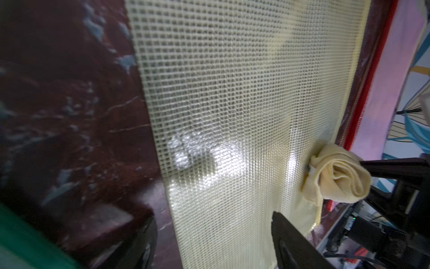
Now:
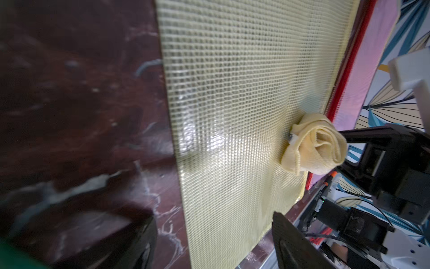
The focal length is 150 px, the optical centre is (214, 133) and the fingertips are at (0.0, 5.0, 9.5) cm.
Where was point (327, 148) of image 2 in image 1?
[345, 182]
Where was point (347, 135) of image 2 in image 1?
[375, 168]
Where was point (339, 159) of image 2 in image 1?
[361, 192]
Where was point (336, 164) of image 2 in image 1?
[357, 197]
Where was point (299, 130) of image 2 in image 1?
[316, 163]
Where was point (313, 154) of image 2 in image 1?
[333, 186]
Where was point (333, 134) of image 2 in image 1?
[352, 167]
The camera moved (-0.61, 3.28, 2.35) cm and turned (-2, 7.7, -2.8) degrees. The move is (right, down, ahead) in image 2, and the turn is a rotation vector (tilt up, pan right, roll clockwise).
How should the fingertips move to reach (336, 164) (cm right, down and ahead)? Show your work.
Match in image 1: (357, 197)
Lens distortion: small, but non-square pixels can throw off triangulation
Depth ≈ 16.0 cm
Right of the camera ≈ 13.0 cm
Down from the camera ≈ 3.0 cm
From the fingertips = (right, down, depth) - fingertips = (13.0, 3.0, 16.0) - (0.0, 5.0, 9.5) = (13.0, -2.0, 6.5) cm
Between the fingers? no
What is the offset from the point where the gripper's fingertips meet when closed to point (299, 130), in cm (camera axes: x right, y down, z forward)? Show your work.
Match in image 1: (316, 163)
Lens distortion: small, but non-square pixels can throw off triangulation
Depth ≈ 17.0 cm
Right of the camera = (x - centre x) · depth / focal length = (299 - 214) · 17.0 / 150 = 9.6 cm
Down from the camera = (y - centre y) · depth / focal length = (130 - 133) · 17.0 / 150 = -0.3 cm
From the fingertips = (right, down, depth) - fingertips = (9.6, -0.3, 17.0) - (0.0, 5.0, 9.5) = (9.6, -5.3, 7.5) cm
Between the fingers? no
